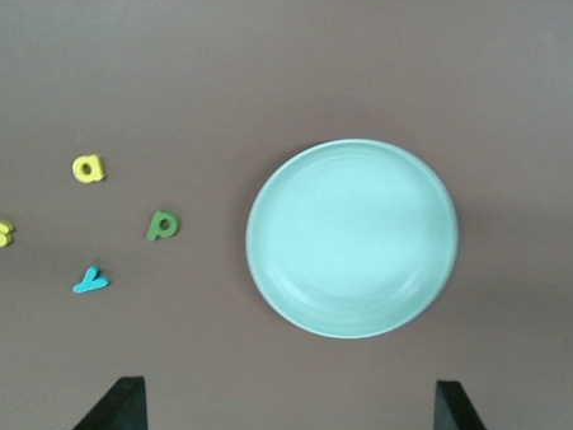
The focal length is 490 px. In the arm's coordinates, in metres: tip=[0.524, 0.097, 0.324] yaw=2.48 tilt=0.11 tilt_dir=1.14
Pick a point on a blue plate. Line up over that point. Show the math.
Blue plate: pixel (353, 234)
Going straight down, the gripper lands at: (304, 201)
Gap right in the image ≈ 0.048 m
Gap up in the image ≈ -0.034 m
Image right, in the arm's axes = (cos(yaw), sin(yaw)) = (cos(2.48), sin(2.48)) = (-0.789, 0.614)
Image up, in the arm's axes = (-sin(yaw), cos(yaw)) = (-0.614, -0.789)
Move = gap right × image right + gap up × image up = 0.048 × (-0.789, 0.614) + (-0.034) × (-0.614, -0.789) = (-0.017, 0.056) m
Goal = tip + move = (0.524, 0.097) + (-0.017, 0.056) = (0.507, 0.153) m
Length of the move = √((-0.017)² + 0.056²) = 0.059 m
Lined up before moving (within 0.02 m)? 0.059 ≥ 0.02, so no
